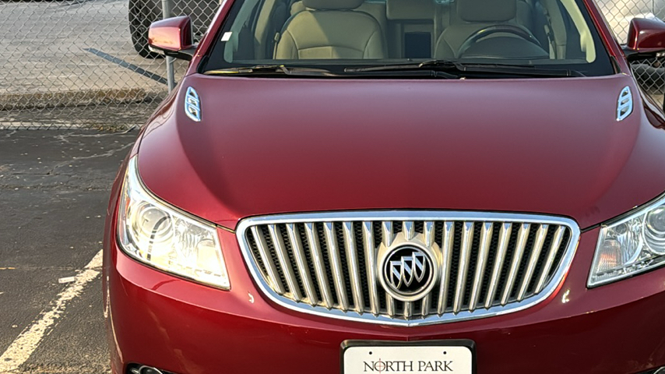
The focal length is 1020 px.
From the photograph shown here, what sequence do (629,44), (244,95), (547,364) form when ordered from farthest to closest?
(629,44) → (244,95) → (547,364)

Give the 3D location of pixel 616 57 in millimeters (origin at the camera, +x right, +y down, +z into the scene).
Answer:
(1022, -468, 3597)

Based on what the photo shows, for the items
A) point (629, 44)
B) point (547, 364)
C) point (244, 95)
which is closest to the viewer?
point (547, 364)

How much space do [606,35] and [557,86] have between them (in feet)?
1.72

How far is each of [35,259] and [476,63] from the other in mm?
2473

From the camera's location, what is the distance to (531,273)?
96.6 inches

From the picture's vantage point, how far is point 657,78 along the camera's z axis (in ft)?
30.4

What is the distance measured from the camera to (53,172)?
264 inches

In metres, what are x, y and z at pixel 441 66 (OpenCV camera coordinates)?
(0.38, -0.43, 3.58)

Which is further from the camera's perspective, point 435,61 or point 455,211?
point 435,61

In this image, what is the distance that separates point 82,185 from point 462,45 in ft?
10.8

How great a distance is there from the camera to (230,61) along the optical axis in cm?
371

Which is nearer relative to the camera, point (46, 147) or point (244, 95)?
point (244, 95)

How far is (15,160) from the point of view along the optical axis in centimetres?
709

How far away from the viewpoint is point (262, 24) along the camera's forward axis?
396 cm

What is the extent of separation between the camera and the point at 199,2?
9.17 metres

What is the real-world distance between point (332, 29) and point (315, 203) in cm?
147

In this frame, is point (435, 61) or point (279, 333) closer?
point (279, 333)

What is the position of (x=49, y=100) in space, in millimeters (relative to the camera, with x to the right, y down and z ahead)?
(-2431, -741, 9056)

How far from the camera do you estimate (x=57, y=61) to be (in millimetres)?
12190

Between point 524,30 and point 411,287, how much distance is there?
1.72 m

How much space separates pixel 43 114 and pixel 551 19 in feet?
19.2

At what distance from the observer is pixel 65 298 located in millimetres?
4426
